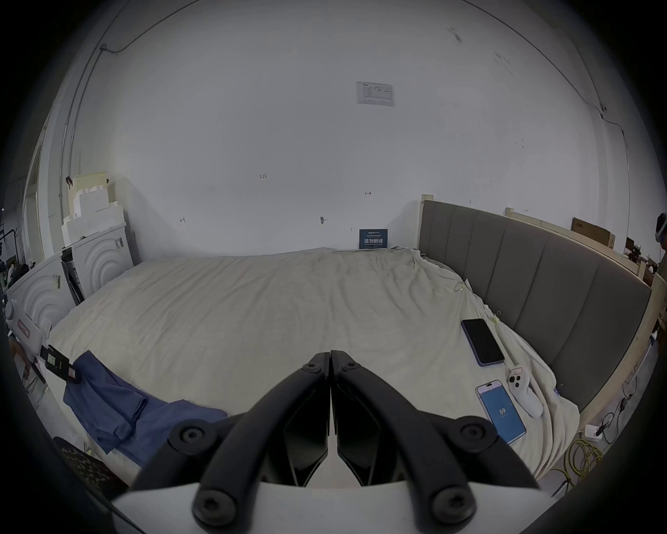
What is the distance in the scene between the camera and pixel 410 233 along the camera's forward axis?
118.8cm

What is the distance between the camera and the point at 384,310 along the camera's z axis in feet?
1.865

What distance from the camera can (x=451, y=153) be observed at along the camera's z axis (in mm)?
991

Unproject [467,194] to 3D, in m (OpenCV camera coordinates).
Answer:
(0.909, -0.496, 1.092)

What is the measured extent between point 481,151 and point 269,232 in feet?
5.115

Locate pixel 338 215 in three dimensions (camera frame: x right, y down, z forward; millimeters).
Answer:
(25, -305, 1136)

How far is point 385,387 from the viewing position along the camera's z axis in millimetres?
68

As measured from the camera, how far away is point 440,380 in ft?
1.083

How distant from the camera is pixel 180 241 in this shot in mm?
1139

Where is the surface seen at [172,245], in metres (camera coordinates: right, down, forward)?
(-1.202, -0.161, 1.147)

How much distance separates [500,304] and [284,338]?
0.628 metres

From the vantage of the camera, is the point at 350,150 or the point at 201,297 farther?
the point at 350,150

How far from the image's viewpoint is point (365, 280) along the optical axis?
756mm

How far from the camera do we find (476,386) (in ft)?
0.970

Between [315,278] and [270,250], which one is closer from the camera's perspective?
[315,278]

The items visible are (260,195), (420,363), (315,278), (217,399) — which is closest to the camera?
(217,399)

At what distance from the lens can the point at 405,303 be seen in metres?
0.595

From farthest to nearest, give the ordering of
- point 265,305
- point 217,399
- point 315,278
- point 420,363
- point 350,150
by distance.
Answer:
point 350,150 → point 315,278 → point 265,305 → point 420,363 → point 217,399

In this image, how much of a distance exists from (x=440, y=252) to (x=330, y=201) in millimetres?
662

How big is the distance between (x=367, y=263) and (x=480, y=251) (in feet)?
1.684

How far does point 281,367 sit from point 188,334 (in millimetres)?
317

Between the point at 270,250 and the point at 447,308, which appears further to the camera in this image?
the point at 270,250

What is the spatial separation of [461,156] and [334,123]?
0.847 m
